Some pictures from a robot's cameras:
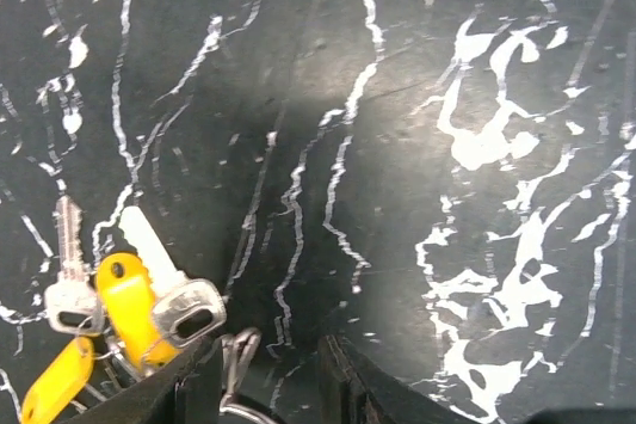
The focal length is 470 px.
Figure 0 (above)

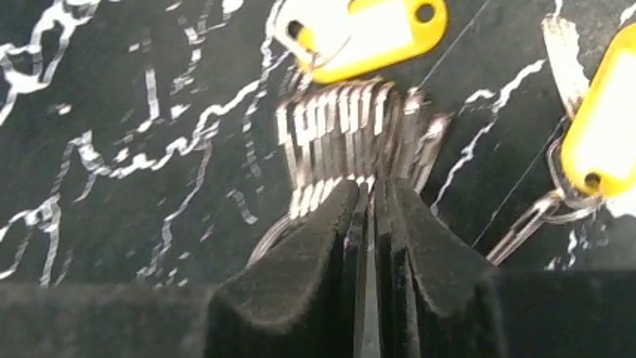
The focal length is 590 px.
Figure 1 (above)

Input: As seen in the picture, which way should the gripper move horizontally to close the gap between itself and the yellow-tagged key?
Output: Right
